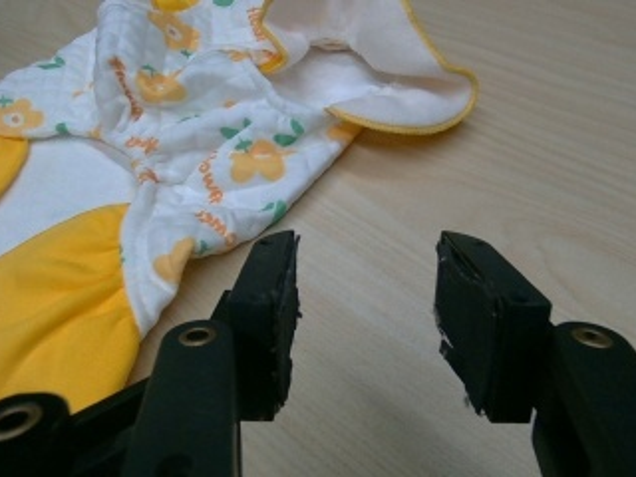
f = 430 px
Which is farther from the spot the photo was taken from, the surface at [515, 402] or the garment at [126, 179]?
garment at [126, 179]
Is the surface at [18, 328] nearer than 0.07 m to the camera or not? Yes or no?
no
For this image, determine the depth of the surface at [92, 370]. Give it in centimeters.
14.1
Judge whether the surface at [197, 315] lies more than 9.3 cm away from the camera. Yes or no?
yes
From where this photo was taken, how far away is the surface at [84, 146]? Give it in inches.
8.5
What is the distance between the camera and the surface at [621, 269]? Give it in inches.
6.2
